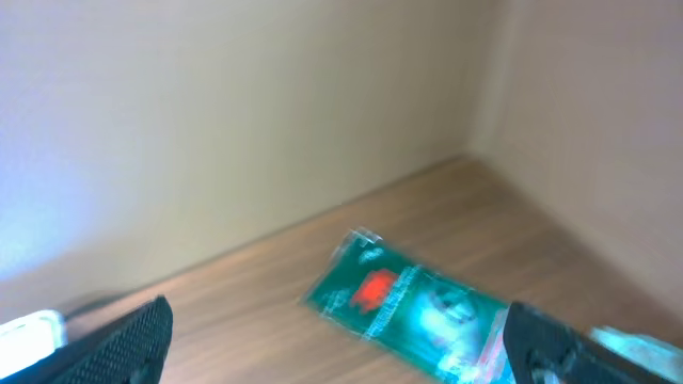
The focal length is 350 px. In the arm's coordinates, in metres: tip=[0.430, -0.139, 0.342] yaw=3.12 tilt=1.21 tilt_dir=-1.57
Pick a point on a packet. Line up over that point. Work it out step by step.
Packet: pixel (411, 304)
Going straight down, the gripper lands: below the picture
Gap right in the picture ≈ 0.072 m
Gap up in the picture ≈ 0.176 m
Picture right, in the arm's axes = (cos(yaw), sin(yaw)) = (cos(3.12), sin(3.12)) = (-1.000, 0.022)
Picture up, in the arm's axes = (-sin(yaw), cos(yaw)) = (-0.022, -1.000)
Move = gap right × picture right + gap up × picture up = 0.072 × (-1.000, 0.022) + 0.176 × (-0.022, -1.000) = (-0.076, -0.174) m
Target = tip + move = (0.430, -0.139) + (-0.076, -0.174) = (0.354, -0.313) m
Distance to move = √((-0.076)² + (-0.174)²) = 0.190 m
Lined up before the move (within 0.02 m)? 0.190 ≥ 0.02, so no
